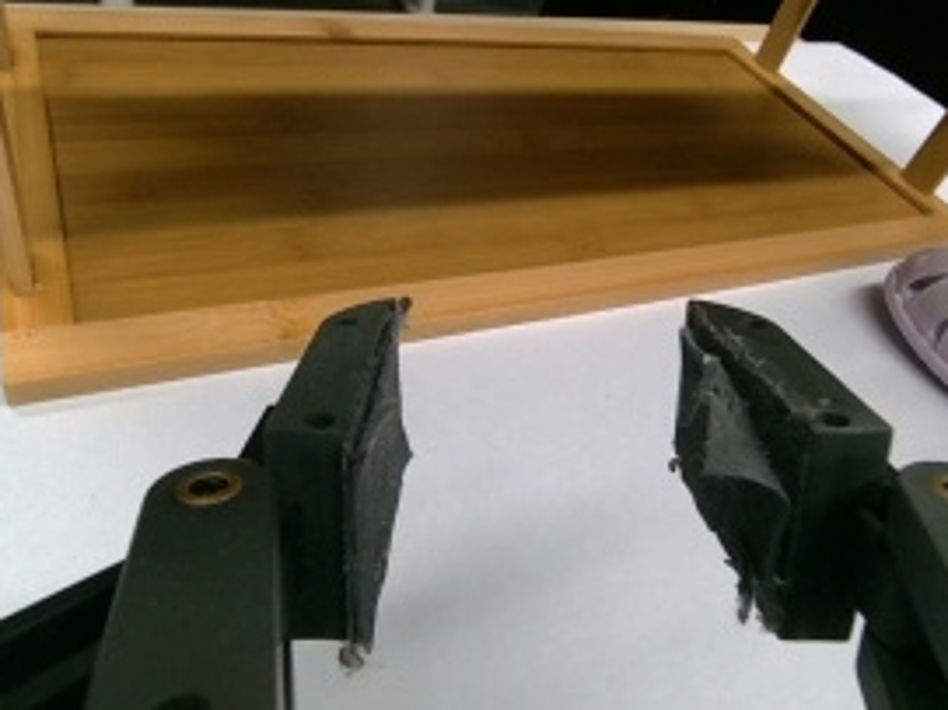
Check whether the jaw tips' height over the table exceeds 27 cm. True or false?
false
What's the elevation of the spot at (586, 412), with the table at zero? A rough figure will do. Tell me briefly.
Relative to the table, the height of the spot at (586, 412) is 0 cm.
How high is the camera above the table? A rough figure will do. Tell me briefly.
The camera is 19 cm above the table.
